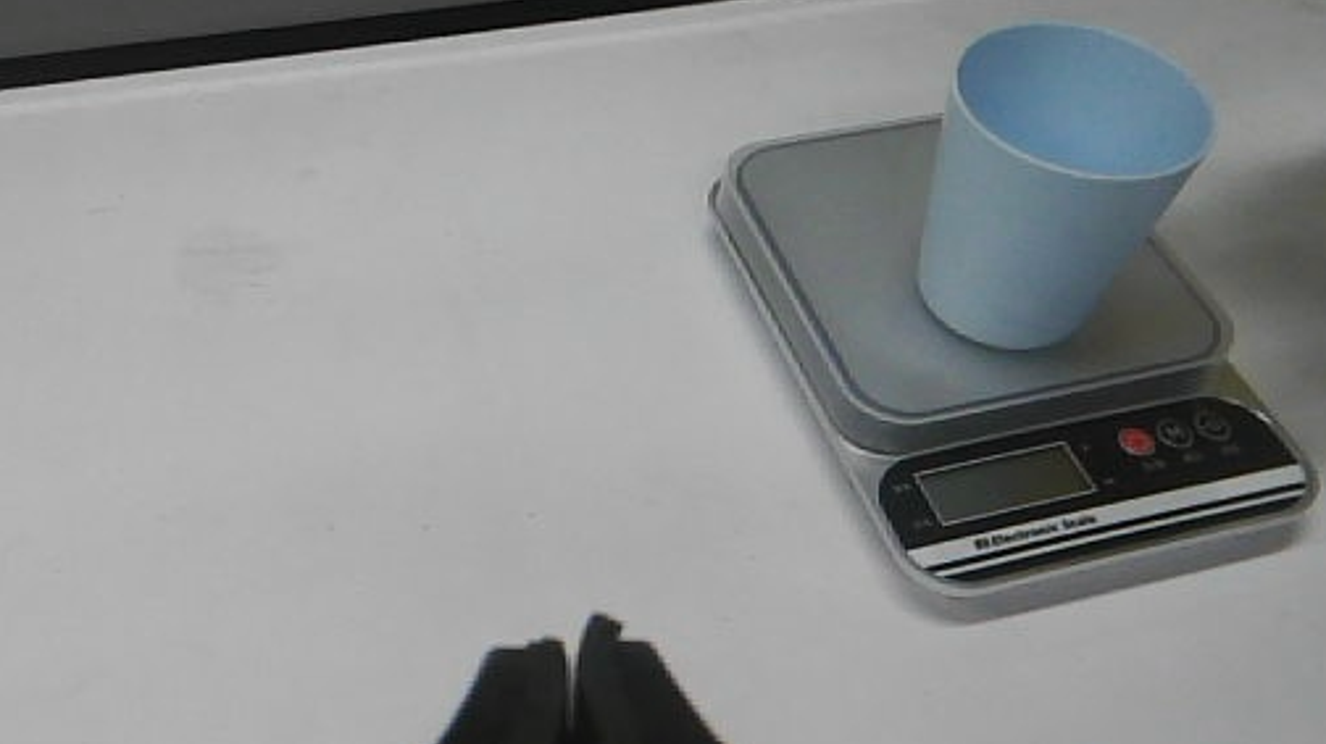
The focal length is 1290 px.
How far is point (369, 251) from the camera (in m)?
0.508
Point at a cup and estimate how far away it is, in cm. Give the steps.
Pixel: (1053, 187)
Edges: (945, 115), (1136, 249)
Apparent size = √((1136 - 945)² + (249 - 115)²) = 233 px
Real size ≈ 7.0 cm
Distance = focal length · real size / apparent size = 1290 · 7.0 / 233 = 38.8 cm
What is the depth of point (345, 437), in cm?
44.5
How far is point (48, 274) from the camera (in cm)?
49.2
